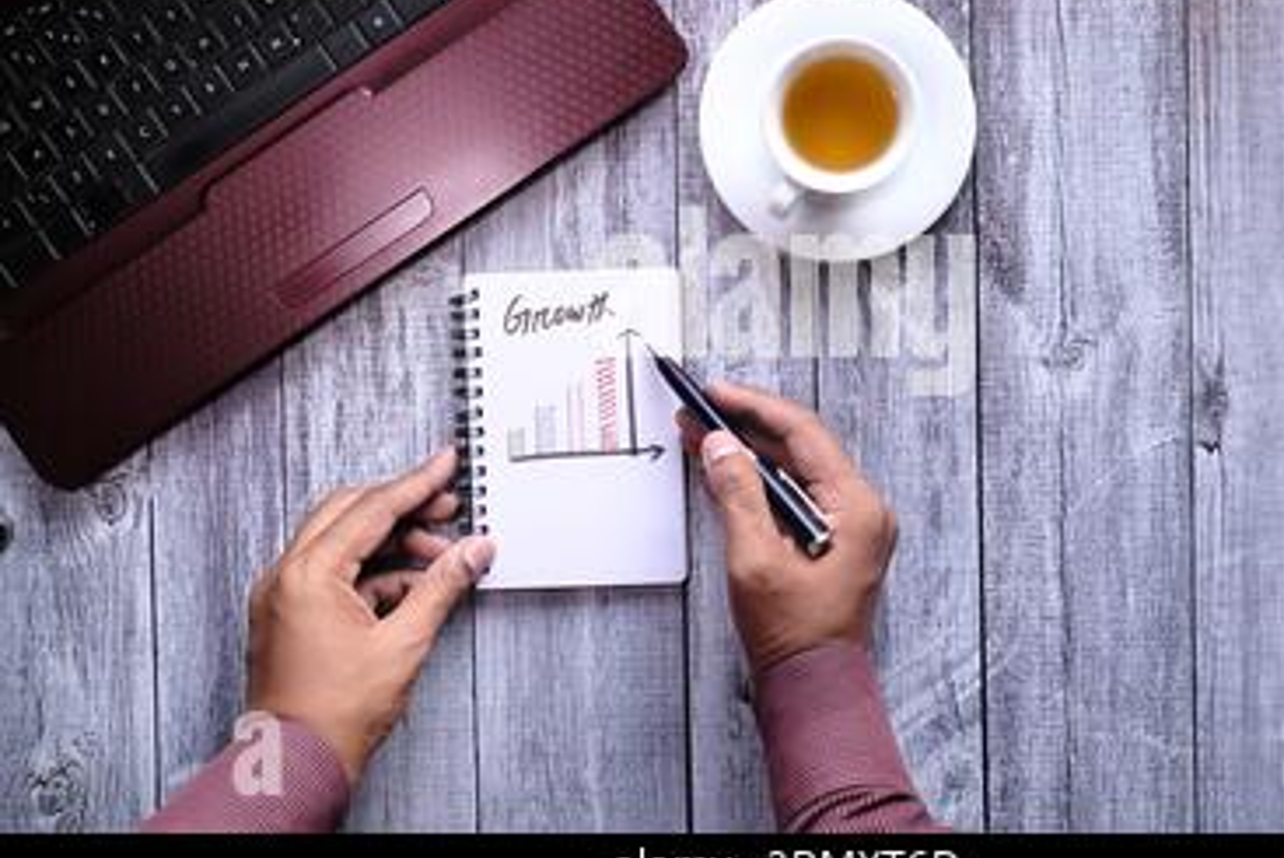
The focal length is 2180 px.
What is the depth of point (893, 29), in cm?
105.9
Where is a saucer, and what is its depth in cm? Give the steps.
Position in the image: (886, 197)
Endpoints: (715, 57), (960, 190)
Apparent span = sqrt((960 - 715)^2 + (190 - 57)^2) = 279 px
True span ≈ 13.5 cm
Distance = focal length * true span / apparent span = 2180 * 13.5 / 279 = 105.5 cm
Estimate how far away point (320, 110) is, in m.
1.053
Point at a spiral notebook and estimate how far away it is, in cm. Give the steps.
Position in the image: (572, 425)
Endpoints: (554, 274), (589, 586)
Apparent span = sqrt((589 - 554)^2 + (586 - 274)^2) = 314 px
True span ≈ 15.6 cm
Distance = focal length * true span / apparent span = 2180 * 15.6 / 314 = 108.3 cm
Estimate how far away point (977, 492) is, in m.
1.098
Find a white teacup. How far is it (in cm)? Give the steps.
Position in the image: (820, 176)
Endpoints: (778, 215), (883, 50)
Apparent span = sqrt((883 - 778)^2 + (215 - 50)^2) = 196 px
True span ≈ 9.2 cm
Distance = focal length * true span / apparent span = 2180 * 9.2 / 196 = 102.3 cm
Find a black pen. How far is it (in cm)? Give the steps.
Position in the image: (764, 467)
Endpoints: (645, 344), (827, 548)
Apparent span = sqrt((827 - 645)^2 + (548 - 344)^2) = 273 px
True span ≈ 13.2 cm
Distance = focal length * true span / apparent span = 2180 * 13.2 / 273 = 105.4 cm
